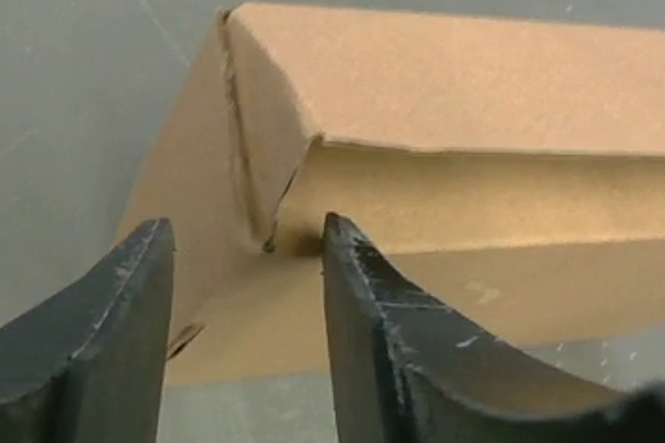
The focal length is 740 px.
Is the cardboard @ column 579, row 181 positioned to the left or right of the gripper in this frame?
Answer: For the cardboard, it's right.
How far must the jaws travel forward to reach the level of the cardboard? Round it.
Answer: Still 3 cm.
